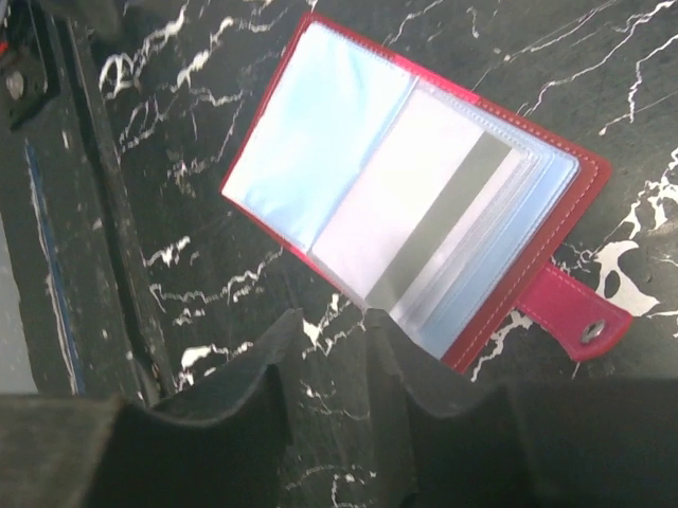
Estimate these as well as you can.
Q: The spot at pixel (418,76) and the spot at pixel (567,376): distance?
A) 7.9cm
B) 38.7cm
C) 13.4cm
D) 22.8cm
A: C)
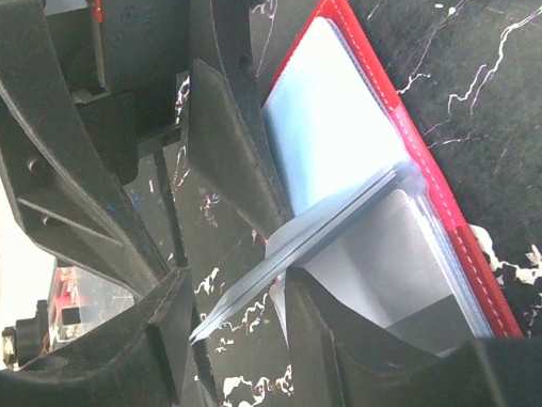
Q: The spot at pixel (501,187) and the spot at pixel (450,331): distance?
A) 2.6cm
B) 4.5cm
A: B)
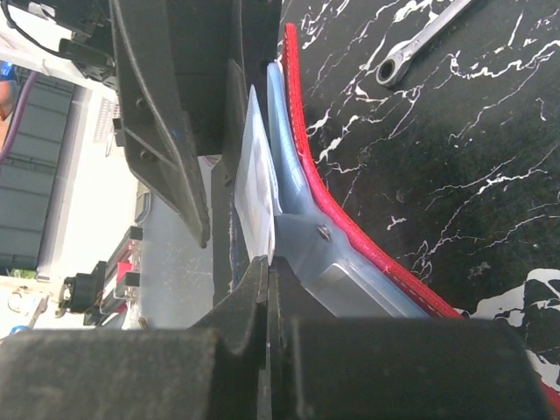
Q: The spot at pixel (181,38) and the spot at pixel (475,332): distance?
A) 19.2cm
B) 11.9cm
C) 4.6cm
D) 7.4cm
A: A)
